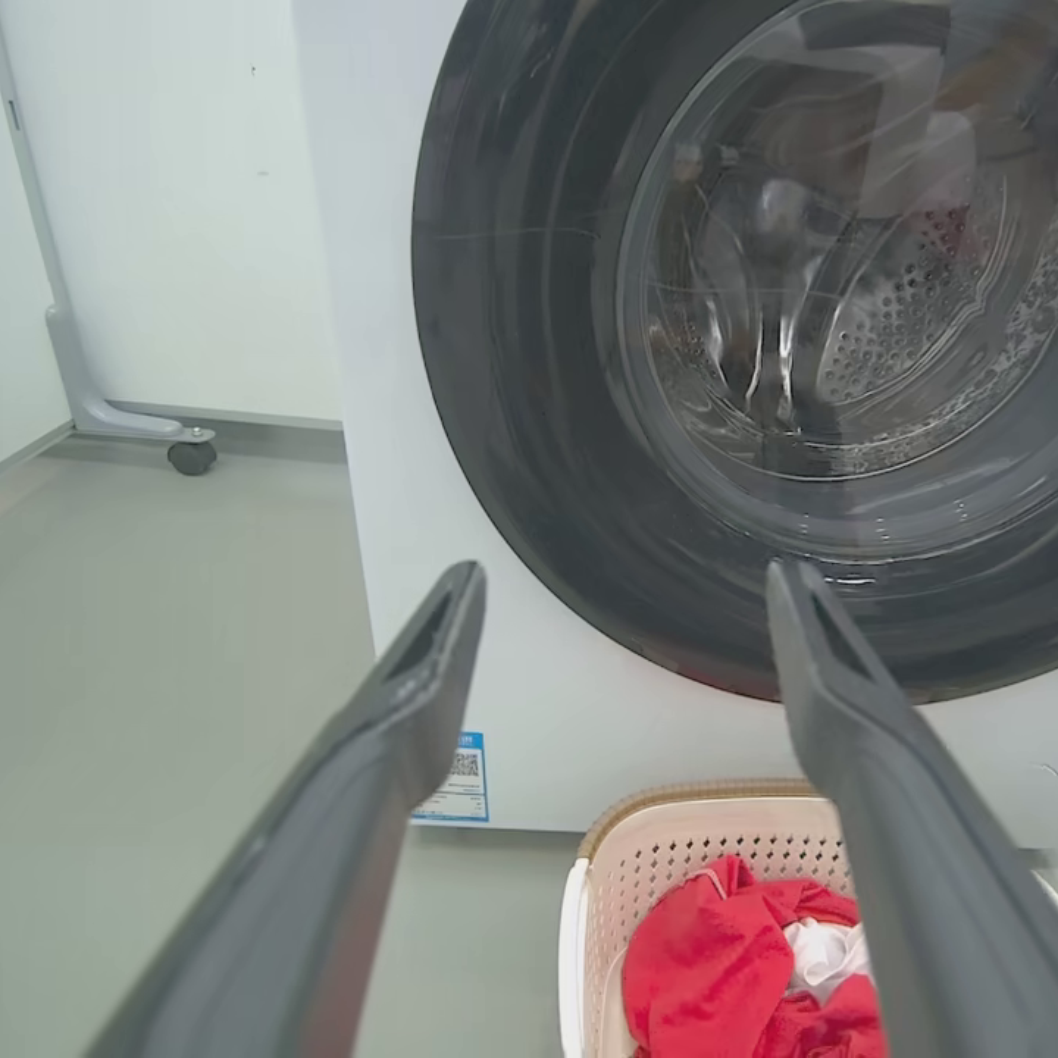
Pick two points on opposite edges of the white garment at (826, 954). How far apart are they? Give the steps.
Actual size: about 4.7 cm
Edge pixels: (825, 925), (829, 997)
Size in pixels = sqrt((829 - 825)^2 + (997 - 925)^2) = 72 px
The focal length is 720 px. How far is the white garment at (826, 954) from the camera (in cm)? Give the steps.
Distance = focal length * actual size / size in pixels = 720 * 4.7 / 72 = 47.0 cm
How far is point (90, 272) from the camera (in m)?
1.039
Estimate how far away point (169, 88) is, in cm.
89.5
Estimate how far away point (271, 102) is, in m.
0.904
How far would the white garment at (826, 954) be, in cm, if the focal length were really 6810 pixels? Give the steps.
Distance = focal length * actual size / size in pixels = 6810 * 4.7 / 72 = 444.5 cm
